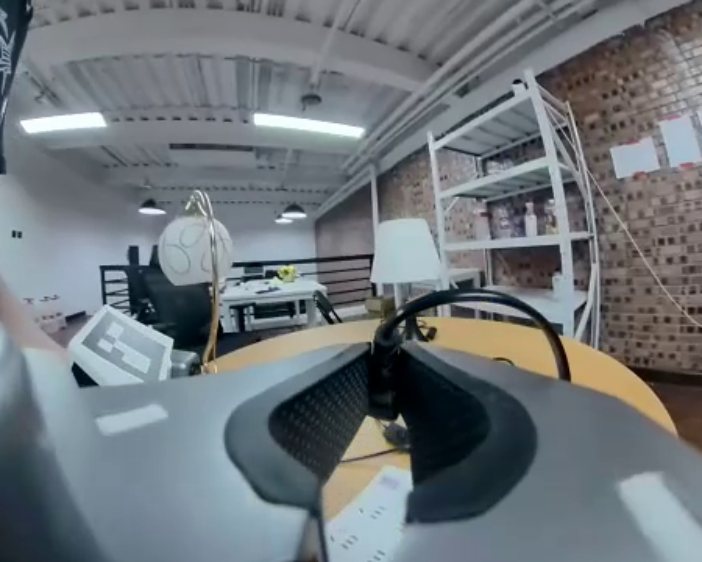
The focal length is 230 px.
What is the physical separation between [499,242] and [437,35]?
182.3cm

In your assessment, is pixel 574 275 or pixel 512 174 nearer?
pixel 512 174

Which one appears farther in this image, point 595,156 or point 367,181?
point 367,181

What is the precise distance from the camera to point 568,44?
628 millimetres

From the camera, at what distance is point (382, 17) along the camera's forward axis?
1069 mm

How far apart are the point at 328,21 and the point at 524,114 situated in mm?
1643

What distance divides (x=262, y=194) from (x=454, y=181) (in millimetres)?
4311

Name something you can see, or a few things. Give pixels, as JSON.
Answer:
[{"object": "black plug", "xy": [382, 380]}]

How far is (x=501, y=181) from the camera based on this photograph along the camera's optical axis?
1.17 meters

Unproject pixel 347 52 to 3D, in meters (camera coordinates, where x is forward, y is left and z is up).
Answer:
(1.250, 0.105, 1.682)

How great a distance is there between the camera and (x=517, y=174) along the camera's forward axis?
949 mm

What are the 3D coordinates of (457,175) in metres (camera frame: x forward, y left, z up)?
(1.969, -1.039, 1.016)

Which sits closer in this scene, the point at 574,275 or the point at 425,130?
the point at 574,275

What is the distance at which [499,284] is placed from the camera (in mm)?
1752

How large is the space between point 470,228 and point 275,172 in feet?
12.15

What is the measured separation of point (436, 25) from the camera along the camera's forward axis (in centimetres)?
107.7

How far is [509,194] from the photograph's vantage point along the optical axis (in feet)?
4.88

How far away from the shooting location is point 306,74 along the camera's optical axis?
5.741 feet
